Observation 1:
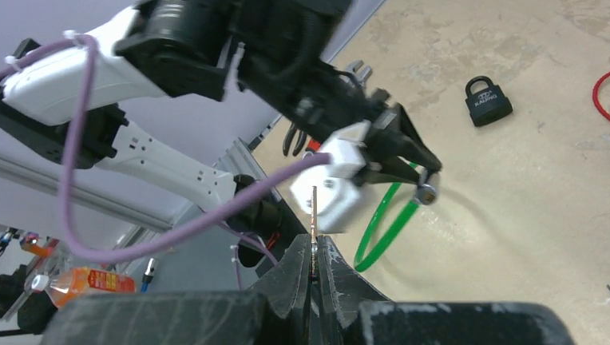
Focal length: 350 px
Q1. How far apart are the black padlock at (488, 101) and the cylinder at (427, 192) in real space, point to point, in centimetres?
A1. About 28.5 cm.

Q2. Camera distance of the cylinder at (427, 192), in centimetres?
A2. About 31.4 cm.

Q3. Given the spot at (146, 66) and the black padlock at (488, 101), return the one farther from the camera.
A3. The black padlock at (488, 101).

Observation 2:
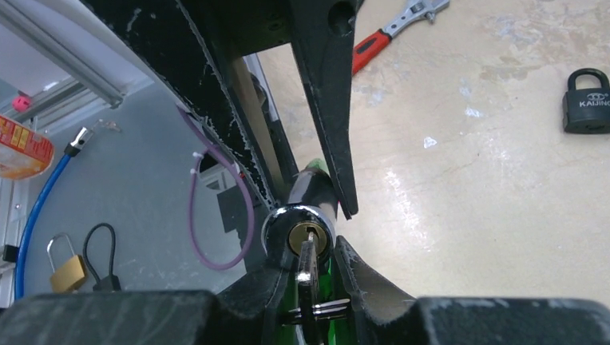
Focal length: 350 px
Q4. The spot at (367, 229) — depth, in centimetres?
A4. About 43.3 cm.

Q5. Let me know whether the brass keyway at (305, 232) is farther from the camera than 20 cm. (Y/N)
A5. N.

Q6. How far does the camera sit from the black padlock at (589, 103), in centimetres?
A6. About 38.1 cm.

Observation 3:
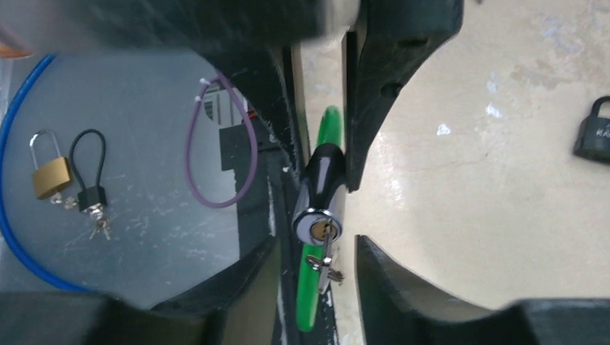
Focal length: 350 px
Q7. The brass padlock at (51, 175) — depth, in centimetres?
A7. About 53.4 cm.

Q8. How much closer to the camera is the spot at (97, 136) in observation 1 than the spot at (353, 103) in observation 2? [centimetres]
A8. 9.8 cm.

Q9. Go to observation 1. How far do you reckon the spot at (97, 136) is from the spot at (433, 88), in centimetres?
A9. About 52.6 cm.

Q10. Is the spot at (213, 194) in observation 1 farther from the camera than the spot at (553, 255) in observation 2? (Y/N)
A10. Y.

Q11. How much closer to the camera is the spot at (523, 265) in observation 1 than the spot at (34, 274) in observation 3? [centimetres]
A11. 7.9 cm.

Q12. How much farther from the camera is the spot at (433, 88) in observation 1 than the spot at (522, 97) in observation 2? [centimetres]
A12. 17.5 cm.

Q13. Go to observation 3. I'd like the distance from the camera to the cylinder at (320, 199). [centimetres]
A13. About 14.5 cm.

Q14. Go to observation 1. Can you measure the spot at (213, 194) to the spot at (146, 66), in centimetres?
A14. About 29.9 cm.

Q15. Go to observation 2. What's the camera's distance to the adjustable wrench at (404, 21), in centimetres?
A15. About 54.4 cm.

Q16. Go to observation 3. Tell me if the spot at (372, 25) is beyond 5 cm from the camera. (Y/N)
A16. Y.

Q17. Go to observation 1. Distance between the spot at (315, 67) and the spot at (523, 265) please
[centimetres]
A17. About 35.8 cm.

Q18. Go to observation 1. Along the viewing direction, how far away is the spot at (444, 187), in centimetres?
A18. About 52.2 cm.

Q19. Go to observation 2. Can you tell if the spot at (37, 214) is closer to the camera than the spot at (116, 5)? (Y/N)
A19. N.

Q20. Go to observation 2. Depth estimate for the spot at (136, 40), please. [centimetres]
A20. About 8.9 cm.

